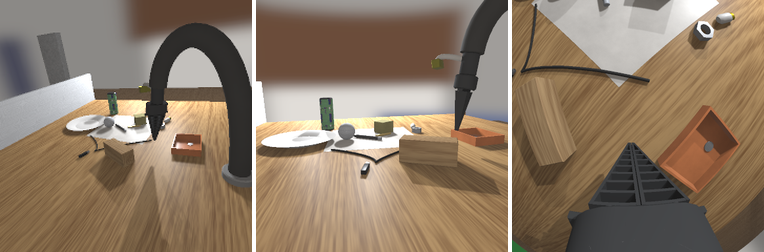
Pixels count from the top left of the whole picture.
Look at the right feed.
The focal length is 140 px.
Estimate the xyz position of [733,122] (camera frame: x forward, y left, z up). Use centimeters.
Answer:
(23.1, -18.6, 0.5)

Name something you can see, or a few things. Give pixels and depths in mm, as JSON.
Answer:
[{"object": "tray", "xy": [695, 153], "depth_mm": 235}, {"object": "coin", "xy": [709, 146], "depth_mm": 232}, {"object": "nut", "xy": [706, 28], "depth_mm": 188}, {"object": "block", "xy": [544, 121], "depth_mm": 161}]

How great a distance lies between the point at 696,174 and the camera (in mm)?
245

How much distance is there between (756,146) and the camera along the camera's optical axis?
24.6cm

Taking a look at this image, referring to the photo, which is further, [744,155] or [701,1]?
[744,155]

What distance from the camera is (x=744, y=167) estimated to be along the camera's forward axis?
0.255 metres

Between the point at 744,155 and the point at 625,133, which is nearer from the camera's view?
the point at 625,133

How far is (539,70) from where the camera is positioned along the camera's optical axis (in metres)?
0.196

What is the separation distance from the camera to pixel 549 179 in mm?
240

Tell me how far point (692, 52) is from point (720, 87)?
80 millimetres

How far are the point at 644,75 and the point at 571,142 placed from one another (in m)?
0.162

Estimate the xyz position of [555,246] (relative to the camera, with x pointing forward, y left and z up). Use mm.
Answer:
(300, 274, -435)

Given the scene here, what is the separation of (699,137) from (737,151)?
0.365 ft

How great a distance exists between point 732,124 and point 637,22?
25.3cm

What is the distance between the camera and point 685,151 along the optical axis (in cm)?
23.4

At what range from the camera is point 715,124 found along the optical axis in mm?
226

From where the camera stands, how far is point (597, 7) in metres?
0.178
